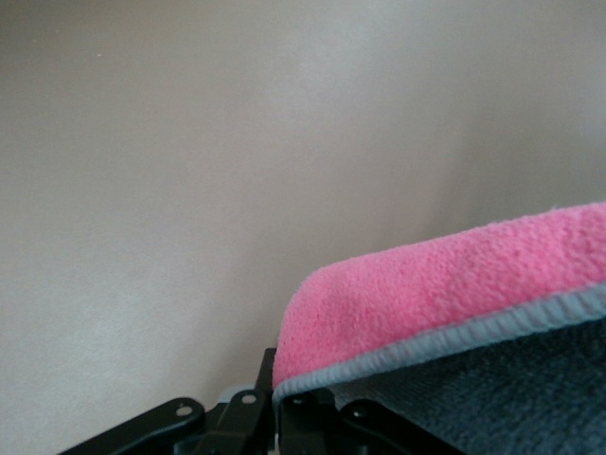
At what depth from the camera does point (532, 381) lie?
0.170 m

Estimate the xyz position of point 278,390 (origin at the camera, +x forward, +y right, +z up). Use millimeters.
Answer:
(121, -9, -52)

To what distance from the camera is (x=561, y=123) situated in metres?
0.510

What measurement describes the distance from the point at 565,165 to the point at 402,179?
0.259 metres

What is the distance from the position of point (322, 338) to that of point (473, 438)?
0.354 ft

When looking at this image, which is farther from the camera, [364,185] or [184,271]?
[364,185]

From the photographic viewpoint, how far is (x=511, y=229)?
9.6 cm

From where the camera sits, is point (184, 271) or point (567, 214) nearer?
point (567, 214)

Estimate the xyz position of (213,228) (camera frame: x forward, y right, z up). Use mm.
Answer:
(325, -82, 2)

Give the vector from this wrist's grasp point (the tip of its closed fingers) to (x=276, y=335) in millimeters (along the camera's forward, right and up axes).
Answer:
(151, -15, -27)

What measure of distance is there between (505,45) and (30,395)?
0.673 metres

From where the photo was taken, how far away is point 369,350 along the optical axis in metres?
0.099

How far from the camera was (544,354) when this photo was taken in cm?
17.3

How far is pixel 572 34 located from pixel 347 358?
2.389ft

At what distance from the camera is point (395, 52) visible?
0.455 m

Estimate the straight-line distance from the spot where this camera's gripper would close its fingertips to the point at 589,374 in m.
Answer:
0.139

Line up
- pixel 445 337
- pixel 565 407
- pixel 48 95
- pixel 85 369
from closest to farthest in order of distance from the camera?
pixel 445 337 < pixel 565 407 < pixel 85 369 < pixel 48 95

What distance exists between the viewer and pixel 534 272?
8.3 centimetres

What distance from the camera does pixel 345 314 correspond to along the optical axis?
0.373 feet

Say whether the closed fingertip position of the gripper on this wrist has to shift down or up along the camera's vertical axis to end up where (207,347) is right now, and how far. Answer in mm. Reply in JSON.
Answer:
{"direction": "down", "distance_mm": 31}

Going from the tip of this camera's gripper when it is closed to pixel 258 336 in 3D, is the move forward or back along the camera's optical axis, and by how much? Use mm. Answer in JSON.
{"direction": "forward", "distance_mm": 147}

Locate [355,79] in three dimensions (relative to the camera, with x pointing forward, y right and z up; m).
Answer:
(0.423, 0.057, 0.176)

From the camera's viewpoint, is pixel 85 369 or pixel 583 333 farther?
pixel 85 369

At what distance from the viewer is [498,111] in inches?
18.90

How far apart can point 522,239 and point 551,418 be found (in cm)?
12.1

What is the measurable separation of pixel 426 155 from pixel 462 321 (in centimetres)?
36.6

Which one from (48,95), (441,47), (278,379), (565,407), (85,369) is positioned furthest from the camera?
(441,47)
